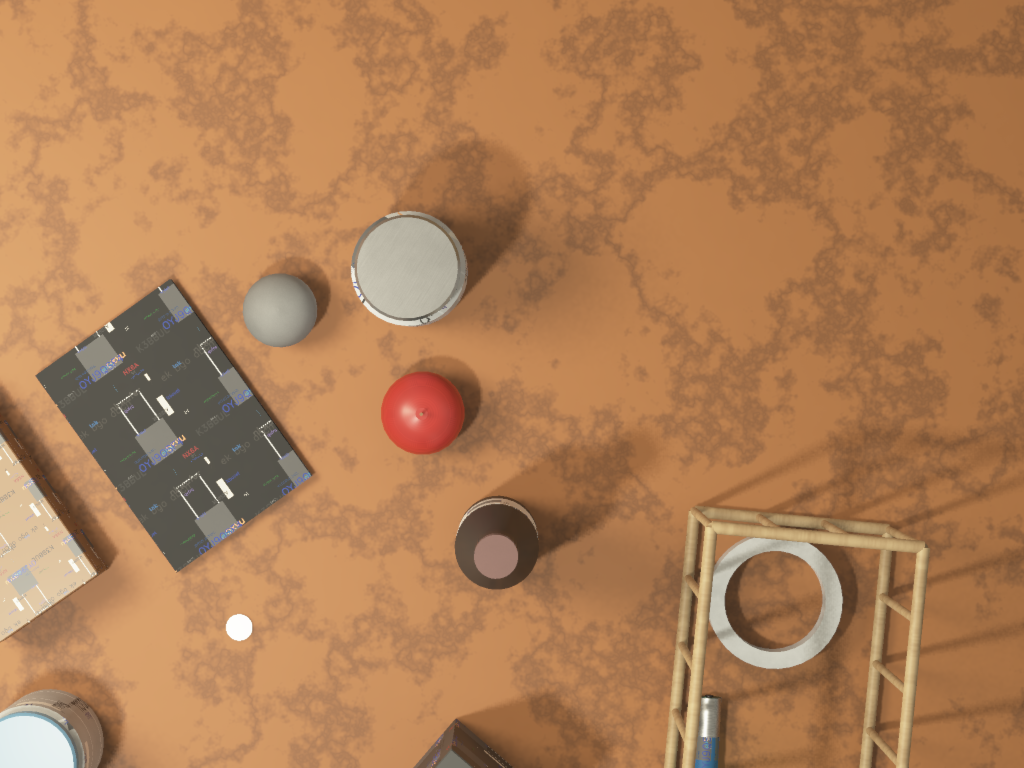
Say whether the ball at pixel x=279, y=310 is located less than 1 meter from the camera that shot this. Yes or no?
No.
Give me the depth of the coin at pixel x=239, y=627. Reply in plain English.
2.30 meters or so.
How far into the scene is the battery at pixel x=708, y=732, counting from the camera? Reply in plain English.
I'd estimate 2.28 meters.
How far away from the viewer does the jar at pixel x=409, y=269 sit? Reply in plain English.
2.16 meters, roughly.
